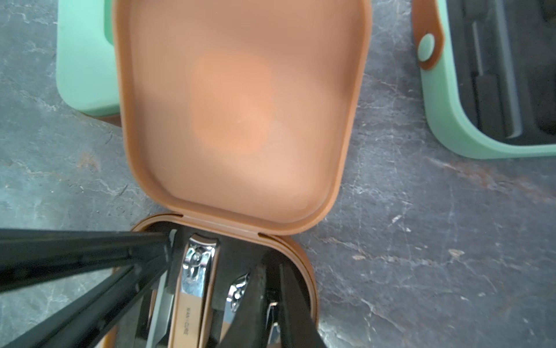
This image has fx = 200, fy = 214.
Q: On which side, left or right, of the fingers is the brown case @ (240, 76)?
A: left
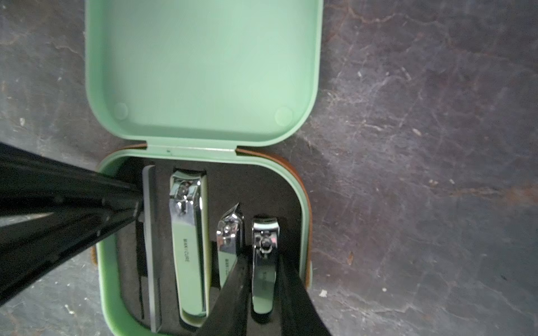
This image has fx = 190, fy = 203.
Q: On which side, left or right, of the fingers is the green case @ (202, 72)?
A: left
